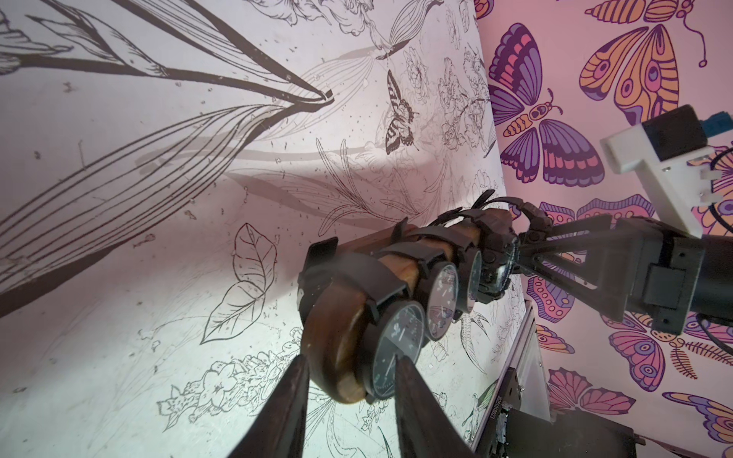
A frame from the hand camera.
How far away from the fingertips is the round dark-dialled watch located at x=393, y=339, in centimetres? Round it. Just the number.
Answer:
2
